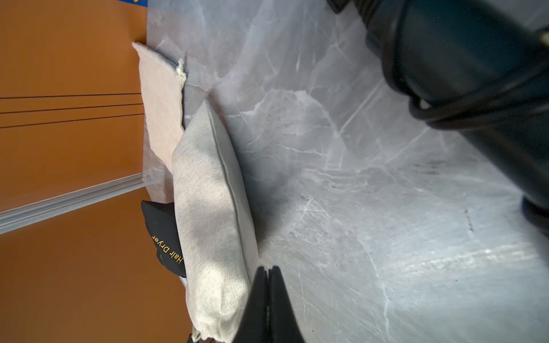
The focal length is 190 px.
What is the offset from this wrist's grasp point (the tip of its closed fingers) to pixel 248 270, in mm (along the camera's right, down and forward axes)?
(-22, 50, 105)

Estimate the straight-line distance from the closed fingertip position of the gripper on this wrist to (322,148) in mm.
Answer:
109

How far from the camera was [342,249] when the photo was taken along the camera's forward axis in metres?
0.181

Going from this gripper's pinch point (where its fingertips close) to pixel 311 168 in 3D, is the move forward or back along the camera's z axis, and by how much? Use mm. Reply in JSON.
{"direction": "forward", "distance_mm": 86}

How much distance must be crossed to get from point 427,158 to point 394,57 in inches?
2.69

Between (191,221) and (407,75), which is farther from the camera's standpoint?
(191,221)

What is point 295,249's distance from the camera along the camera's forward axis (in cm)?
22.8

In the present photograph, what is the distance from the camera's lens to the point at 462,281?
0.404 feet

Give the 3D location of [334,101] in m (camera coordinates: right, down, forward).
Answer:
(0.052, -0.048, 0.150)

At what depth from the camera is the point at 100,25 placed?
35.7cm

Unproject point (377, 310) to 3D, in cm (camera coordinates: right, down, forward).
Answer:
(9.8, 11.9, 17.2)

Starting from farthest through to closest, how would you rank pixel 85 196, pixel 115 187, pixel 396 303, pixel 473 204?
pixel 115 187
pixel 85 196
pixel 396 303
pixel 473 204

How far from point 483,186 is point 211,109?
0.249 m

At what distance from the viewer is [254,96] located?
0.209 meters

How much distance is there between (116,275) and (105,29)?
0.665m

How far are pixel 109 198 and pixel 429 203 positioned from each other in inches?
36.56

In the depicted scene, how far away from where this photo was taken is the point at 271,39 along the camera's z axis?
0.572ft

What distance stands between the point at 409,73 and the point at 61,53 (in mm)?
547

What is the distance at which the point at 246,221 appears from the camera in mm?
223

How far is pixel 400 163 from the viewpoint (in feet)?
0.426

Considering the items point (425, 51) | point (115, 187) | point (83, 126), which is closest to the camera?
point (425, 51)

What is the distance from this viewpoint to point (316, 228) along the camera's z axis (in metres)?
0.197

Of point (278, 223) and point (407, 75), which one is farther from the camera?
point (278, 223)

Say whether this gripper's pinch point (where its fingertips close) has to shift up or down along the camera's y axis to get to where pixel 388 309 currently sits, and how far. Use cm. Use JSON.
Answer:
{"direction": "down", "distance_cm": 6.2}

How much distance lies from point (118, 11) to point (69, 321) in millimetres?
757

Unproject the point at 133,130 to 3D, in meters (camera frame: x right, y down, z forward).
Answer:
(-0.420, -0.106, 0.596)

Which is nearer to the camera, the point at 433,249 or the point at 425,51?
the point at 425,51
